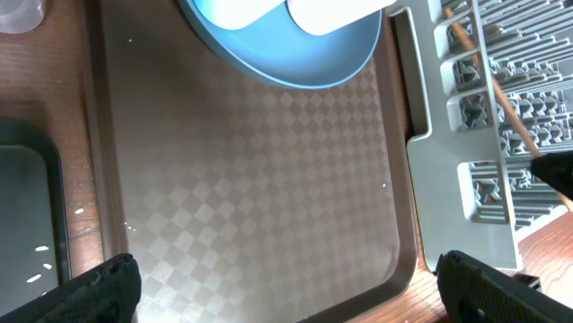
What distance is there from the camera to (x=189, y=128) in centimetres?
24.5

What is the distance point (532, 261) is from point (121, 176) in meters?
0.636

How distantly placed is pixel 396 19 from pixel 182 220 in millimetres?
327

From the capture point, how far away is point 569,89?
597 mm

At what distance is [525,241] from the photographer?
523mm

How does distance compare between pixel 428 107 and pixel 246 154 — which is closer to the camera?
pixel 246 154

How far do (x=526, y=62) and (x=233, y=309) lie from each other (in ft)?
1.964

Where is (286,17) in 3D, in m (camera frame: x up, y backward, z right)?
(0.138, -0.300, 0.000)

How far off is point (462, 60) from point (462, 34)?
0.026m

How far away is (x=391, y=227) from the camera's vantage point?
353 millimetres

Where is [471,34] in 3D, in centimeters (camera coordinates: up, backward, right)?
(12.7, -31.0, 18.5)

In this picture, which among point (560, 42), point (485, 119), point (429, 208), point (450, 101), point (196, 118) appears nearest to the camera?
point (196, 118)

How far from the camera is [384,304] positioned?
1.066 feet

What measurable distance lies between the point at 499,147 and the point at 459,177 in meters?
0.051

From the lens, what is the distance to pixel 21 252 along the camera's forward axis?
186mm

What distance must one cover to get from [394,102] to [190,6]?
0.801 feet

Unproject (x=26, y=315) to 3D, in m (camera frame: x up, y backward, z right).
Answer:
(-0.030, -0.062, -0.051)

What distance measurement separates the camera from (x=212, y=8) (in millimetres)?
239

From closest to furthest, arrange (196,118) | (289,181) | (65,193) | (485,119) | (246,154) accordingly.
(65,193)
(196,118)
(246,154)
(289,181)
(485,119)

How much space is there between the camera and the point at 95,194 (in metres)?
0.209

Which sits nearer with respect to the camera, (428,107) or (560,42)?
(428,107)

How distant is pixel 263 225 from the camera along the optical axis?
271 millimetres

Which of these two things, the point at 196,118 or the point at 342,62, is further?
the point at 342,62
